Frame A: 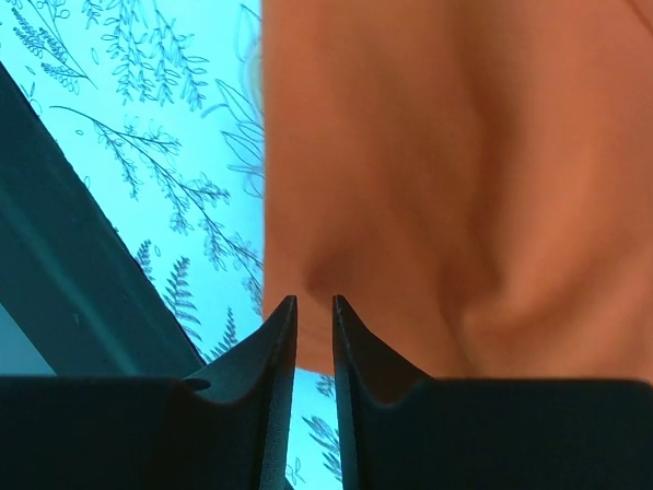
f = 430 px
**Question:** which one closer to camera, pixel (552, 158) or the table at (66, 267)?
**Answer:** Pixel (552, 158).

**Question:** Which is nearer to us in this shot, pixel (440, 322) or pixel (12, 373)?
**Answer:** Pixel (440, 322).

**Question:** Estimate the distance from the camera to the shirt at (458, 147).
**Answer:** Approx. 0.118 meters.

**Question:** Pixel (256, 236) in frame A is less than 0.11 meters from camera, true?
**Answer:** No.

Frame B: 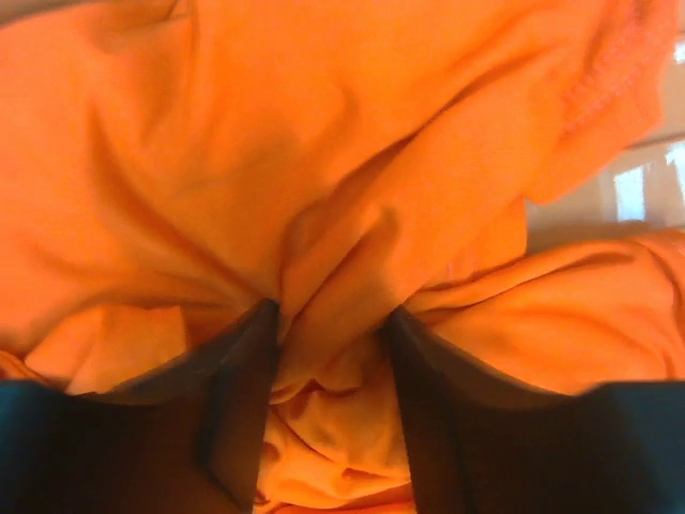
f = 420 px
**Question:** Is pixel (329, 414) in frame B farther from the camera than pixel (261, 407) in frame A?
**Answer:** Yes.

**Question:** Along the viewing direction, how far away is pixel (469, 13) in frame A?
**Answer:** Approx. 0.104 meters.

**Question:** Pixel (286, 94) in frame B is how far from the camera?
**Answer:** Approx. 0.121 meters.

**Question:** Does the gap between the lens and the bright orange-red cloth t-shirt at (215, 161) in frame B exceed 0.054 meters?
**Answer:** Yes.

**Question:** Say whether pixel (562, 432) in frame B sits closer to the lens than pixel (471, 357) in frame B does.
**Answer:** Yes.

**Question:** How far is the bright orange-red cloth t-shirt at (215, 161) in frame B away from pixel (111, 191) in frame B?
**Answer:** Approx. 0.031 meters.

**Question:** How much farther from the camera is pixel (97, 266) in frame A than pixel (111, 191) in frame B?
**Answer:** 0.084 meters.

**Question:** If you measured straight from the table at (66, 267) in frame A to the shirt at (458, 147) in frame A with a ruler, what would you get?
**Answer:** Approx. 0.198 meters.

